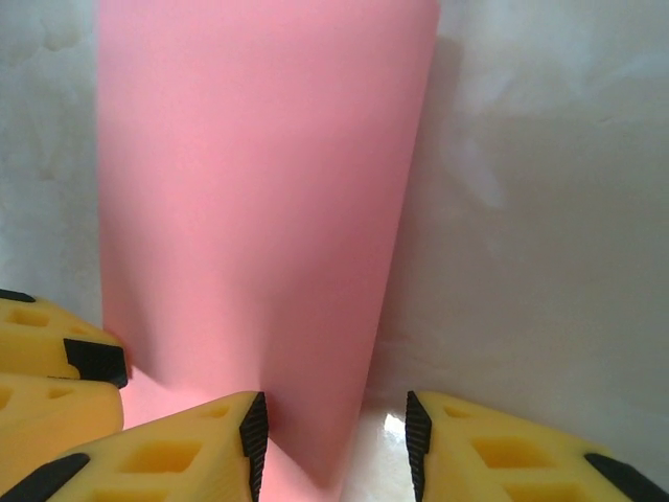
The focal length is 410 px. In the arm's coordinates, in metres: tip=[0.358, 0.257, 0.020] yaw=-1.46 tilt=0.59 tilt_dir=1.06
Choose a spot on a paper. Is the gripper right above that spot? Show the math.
Paper: pixel (252, 188)
Spot straight below the gripper: (350, 398)
Offset right in the picture ≈ -0.025 m
Offset up in the picture ≈ 0.051 m
Picture right, in the arm's axes = (cos(yaw), sin(yaw)) = (cos(-1.46), sin(-1.46)) = (0.111, -0.994)
Picture up, in the arm's axes = (-sin(yaw), cos(yaw)) = (0.994, 0.111)
Move = offset right × picture right + offset up × picture up = -0.025 × (0.111, -0.994) + 0.051 × (0.994, 0.111) = (0.048, 0.031) m
Target = tip + move = (0.358, 0.257) + (0.048, 0.031) = (0.406, 0.288) m
Length of the move = √(0.048² + 0.031²) = 0.057 m
Lined up (within 0.02 m)? 0.057 ≥ 0.02, so no
